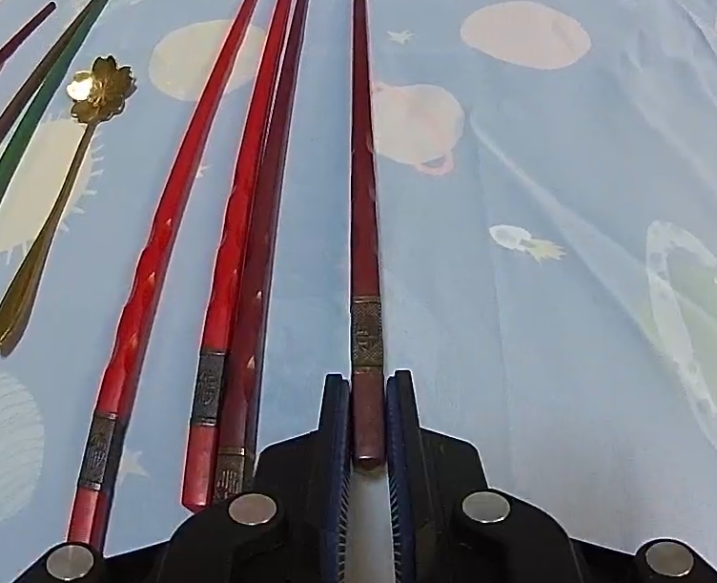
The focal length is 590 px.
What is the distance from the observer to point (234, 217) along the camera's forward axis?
164 mm

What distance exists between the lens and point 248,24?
0.217 m

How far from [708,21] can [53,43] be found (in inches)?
11.60

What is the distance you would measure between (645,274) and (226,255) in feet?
0.372

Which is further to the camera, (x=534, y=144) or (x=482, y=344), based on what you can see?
(x=534, y=144)

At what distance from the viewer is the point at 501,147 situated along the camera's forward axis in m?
0.173

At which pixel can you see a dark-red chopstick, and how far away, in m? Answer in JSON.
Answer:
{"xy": [361, 178], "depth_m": 0.169}

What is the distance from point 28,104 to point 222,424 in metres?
0.167

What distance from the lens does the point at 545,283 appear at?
5.82 inches

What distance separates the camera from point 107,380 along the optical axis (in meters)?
0.141

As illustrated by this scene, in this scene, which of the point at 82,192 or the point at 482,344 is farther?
the point at 82,192

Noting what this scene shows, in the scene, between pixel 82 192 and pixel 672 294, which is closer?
pixel 672 294

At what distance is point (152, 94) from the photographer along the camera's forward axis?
201 millimetres

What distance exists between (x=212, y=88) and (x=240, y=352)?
104 mm

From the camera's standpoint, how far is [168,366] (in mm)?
145

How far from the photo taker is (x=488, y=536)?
73mm

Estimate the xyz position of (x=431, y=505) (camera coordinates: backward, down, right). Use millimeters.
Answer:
(-83, 32, 11)

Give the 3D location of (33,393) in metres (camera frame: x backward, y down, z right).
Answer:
(-0.144, 0.029, -0.089)
